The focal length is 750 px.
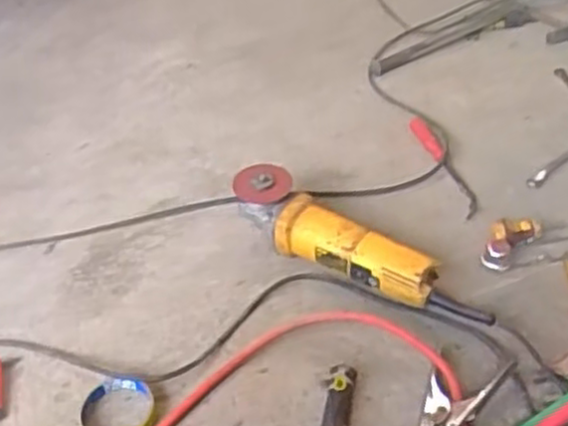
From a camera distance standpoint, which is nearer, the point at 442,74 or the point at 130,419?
the point at 130,419

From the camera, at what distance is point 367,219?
3.283 ft

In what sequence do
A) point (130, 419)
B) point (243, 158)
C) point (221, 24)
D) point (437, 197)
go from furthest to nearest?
1. point (221, 24)
2. point (243, 158)
3. point (437, 197)
4. point (130, 419)

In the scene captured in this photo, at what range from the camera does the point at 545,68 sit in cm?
124.2

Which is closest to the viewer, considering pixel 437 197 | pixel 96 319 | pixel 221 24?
pixel 96 319

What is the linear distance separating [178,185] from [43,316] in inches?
10.92

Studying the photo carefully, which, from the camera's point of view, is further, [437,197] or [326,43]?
[326,43]

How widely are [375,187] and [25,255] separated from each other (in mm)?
493

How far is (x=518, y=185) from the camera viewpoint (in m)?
1.02

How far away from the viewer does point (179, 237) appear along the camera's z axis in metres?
1.02

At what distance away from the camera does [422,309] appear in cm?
86.7

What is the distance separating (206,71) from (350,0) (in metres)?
0.37

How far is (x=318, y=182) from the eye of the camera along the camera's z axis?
1085mm

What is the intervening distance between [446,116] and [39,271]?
0.64 meters

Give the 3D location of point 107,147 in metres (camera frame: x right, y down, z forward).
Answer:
(-0.284, -0.105, 1.211)

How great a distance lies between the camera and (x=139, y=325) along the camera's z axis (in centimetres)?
91.1

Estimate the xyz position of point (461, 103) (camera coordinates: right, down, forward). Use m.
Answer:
(0.278, -0.172, 1.176)

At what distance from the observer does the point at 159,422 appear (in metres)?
0.79

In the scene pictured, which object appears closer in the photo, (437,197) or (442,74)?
(437,197)

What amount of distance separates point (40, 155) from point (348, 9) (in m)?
0.67

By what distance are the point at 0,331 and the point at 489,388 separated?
0.58 m

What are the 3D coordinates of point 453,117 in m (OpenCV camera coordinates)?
(0.259, -0.145, 1.147)

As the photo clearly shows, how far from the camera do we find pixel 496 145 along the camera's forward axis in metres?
1.09
